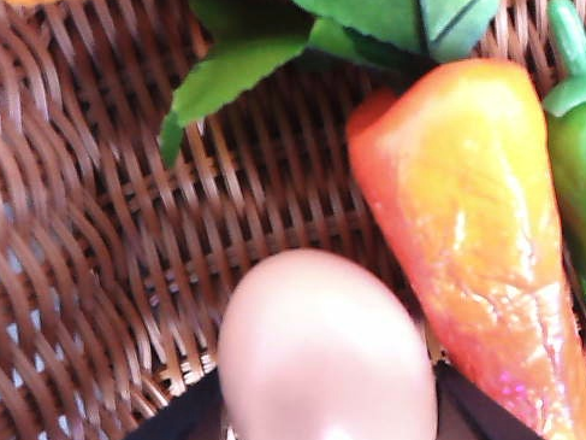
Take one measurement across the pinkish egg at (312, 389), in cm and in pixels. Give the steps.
Real size ≈ 3.9 cm
Opposite edges: (231, 416), (425, 352)
Apparent size = √((425 − 231)² + (416 − 352)²) = 204 px
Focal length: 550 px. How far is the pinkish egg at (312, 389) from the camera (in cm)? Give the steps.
Depth = focal length × real size / apparent size = 550 × 3.9 / 204 = 10.5 cm
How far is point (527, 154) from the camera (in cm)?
9.8
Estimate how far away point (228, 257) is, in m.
0.135
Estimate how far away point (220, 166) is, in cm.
13.1
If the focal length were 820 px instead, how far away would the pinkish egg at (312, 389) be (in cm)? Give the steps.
Depth = focal length × real size / apparent size = 820 × 3.9 / 204 = 15.7 cm
